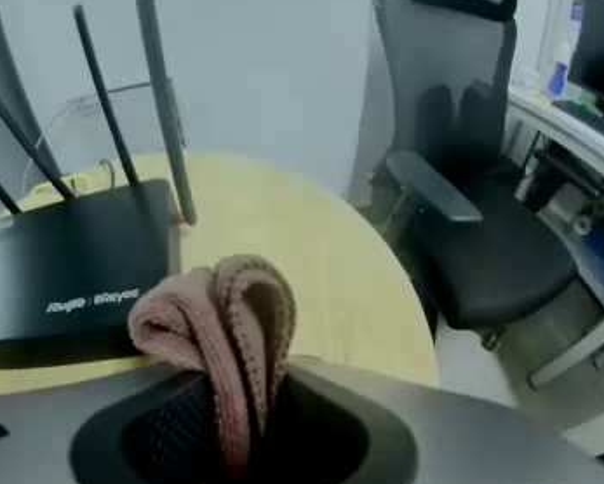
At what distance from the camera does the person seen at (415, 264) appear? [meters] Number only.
Not in this picture
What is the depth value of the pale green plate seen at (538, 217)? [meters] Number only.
Can't see any pale green plate
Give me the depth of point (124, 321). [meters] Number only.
0.132
